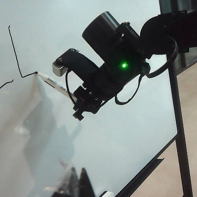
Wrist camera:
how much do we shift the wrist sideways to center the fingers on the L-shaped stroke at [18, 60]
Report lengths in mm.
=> Maybe 166 mm left.
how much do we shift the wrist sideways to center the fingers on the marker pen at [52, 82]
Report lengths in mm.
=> Maybe 104 mm left.
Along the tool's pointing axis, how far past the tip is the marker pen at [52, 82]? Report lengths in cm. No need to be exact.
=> About 40 cm, forward only.
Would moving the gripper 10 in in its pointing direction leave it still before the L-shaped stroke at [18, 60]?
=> yes
